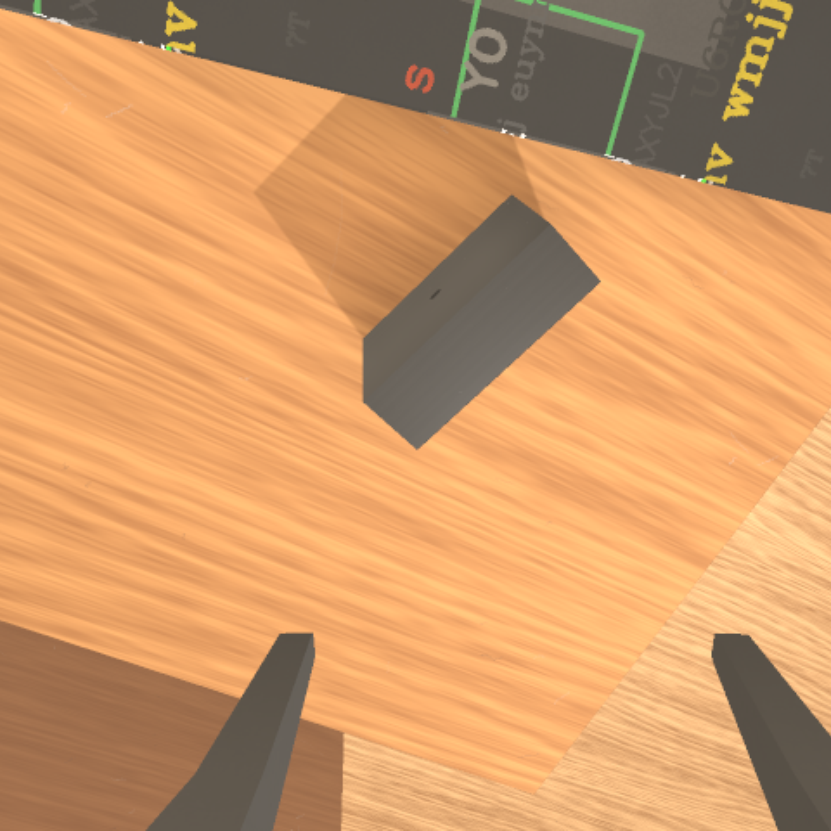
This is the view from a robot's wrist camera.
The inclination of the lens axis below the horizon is 67°.
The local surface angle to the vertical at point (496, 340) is 90°.
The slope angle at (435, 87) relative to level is 0°.
